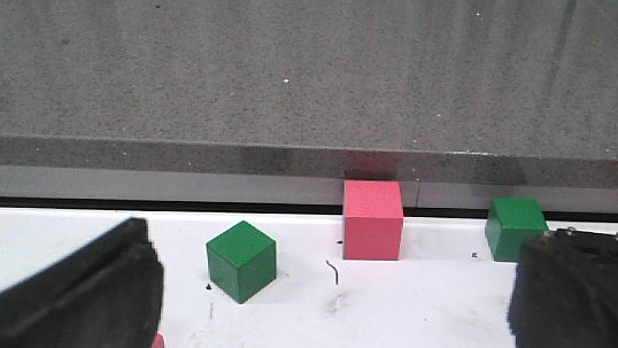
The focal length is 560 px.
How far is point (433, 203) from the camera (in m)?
0.651
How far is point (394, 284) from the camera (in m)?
0.569
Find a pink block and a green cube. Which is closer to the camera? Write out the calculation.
Pink block: at (372, 202), depth ~ 58.0 cm
Green cube: at (241, 255), depth ~ 52.5 cm
Compare the depths: 52.5 < 58.0
Closer to the camera: green cube
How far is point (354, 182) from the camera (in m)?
0.608
